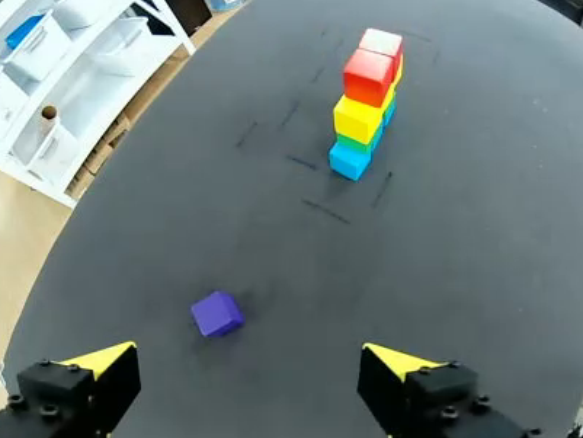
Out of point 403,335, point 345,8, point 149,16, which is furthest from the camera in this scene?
point 149,16

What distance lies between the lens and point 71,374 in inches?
2.29

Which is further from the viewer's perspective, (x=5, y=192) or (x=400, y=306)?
(x=5, y=192)

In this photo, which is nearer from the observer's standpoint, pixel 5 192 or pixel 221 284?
pixel 221 284

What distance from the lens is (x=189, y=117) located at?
372 millimetres

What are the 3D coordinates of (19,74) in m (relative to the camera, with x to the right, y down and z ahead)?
(-1.171, -0.686, 0.843)

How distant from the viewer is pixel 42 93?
0.931 metres

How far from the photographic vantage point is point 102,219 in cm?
34.3

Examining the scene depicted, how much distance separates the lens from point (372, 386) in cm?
9.0

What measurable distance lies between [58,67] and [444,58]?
4.709ft

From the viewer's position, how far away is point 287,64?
14.71 inches

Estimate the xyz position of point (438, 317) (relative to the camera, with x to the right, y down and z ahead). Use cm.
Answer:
(13.2, 8.4, 23.9)

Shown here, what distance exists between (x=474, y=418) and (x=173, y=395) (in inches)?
11.24

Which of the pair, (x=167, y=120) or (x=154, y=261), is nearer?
(x=154, y=261)

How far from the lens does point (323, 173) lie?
1.007 ft

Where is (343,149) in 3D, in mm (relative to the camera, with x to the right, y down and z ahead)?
(50, -65, 278)

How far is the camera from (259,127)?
0.343 m

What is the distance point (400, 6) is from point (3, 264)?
2.403m

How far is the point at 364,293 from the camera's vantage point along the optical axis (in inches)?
10.21

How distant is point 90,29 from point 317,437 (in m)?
1.611

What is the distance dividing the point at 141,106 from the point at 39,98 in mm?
626

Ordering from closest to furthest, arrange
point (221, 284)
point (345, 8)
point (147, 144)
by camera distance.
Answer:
1. point (221, 284)
2. point (147, 144)
3. point (345, 8)

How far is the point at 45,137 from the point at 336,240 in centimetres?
148.2
